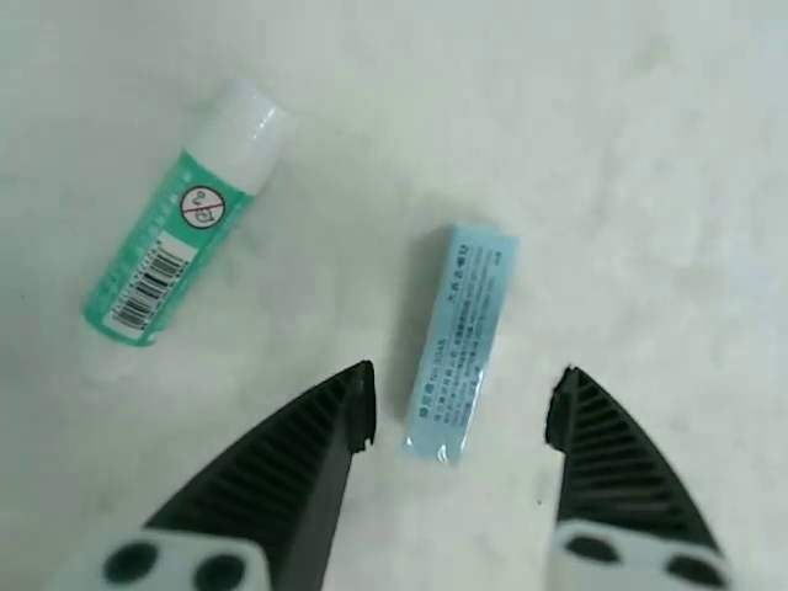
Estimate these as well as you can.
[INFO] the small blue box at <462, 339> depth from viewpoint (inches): 5
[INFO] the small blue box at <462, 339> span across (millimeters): 16
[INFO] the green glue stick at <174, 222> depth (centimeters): 13
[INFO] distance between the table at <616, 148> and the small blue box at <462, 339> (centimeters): 6
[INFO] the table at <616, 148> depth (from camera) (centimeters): 14
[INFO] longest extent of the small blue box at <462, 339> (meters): 0.06
